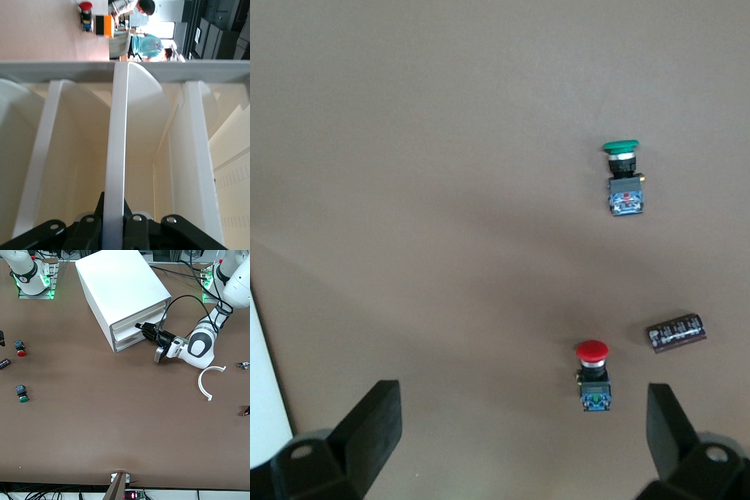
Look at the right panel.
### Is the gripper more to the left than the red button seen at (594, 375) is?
Yes.

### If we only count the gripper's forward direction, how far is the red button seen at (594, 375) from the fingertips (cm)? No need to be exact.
About 31 cm.

